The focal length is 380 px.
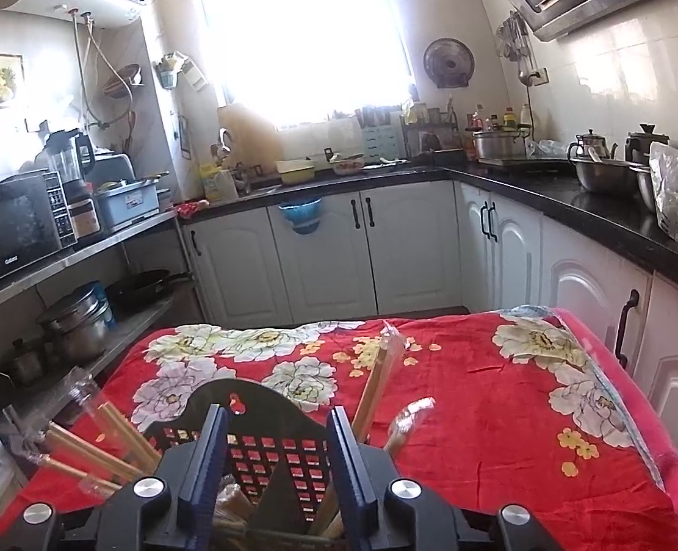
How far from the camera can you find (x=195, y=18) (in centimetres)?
182.9

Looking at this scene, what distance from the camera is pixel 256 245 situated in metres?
1.68

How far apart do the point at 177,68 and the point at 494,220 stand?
1854 mm

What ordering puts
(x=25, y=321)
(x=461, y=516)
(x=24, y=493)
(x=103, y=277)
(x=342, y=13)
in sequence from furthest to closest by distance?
(x=342, y=13)
(x=103, y=277)
(x=25, y=321)
(x=24, y=493)
(x=461, y=516)

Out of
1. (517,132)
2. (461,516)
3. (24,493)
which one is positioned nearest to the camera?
(461,516)

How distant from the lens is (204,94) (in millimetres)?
1973

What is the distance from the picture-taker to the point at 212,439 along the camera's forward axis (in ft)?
0.30

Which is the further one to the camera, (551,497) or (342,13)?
(342,13)

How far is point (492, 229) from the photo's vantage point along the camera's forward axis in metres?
1.15

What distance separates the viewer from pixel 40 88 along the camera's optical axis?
1.14m

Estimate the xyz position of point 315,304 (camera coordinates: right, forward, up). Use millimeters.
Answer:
(-112, 1762, -135)

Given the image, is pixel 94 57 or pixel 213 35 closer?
pixel 94 57

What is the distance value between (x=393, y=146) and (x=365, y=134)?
0.17 metres

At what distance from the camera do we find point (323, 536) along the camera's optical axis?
16.4 cm

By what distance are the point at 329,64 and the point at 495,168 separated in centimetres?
132.1

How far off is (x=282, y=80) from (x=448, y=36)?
1011 mm

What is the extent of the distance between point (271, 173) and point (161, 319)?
1.02 m

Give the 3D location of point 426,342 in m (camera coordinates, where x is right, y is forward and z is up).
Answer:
(0.126, 0.516, -0.091)

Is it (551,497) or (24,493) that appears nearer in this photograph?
(551,497)

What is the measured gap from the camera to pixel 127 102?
1626 millimetres

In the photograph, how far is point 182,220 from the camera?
163.7cm

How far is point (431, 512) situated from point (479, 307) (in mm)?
1494

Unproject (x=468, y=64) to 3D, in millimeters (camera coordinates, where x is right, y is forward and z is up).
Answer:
(771, 1788, 1195)
